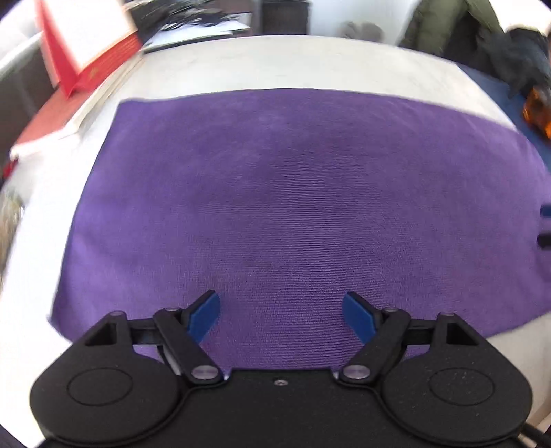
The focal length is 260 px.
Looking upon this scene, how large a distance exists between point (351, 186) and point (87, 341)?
0.657ft

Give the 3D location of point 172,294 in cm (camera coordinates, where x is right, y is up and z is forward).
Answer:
(-7.4, -3.8, 15.9)

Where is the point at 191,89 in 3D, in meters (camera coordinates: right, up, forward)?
(-0.121, 0.198, 0.289)

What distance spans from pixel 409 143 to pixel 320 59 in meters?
0.225

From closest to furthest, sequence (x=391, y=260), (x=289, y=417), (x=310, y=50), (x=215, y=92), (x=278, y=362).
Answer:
(x=289, y=417) → (x=278, y=362) → (x=391, y=260) → (x=215, y=92) → (x=310, y=50)

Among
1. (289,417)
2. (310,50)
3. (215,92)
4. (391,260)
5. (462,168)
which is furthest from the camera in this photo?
(310,50)

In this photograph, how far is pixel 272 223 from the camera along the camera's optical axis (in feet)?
0.607

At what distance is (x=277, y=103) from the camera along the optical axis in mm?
261

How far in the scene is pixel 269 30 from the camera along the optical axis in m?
1.187

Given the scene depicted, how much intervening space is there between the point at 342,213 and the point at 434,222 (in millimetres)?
80

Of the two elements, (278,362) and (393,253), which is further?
(393,253)

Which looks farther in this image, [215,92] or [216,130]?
[215,92]

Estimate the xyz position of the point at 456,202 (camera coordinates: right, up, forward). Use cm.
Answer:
(16.0, 3.2, 19.6)

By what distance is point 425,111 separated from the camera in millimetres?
271

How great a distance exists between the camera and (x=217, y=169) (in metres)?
0.212

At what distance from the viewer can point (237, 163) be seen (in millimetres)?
214

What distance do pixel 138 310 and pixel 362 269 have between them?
15.7 cm

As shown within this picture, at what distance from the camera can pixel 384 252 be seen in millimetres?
173

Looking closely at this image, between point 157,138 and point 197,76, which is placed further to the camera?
point 197,76

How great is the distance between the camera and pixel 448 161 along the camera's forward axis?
222 millimetres

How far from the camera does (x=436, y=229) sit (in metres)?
0.183

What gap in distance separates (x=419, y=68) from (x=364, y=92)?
215 mm

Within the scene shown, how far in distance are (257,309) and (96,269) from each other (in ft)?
0.446
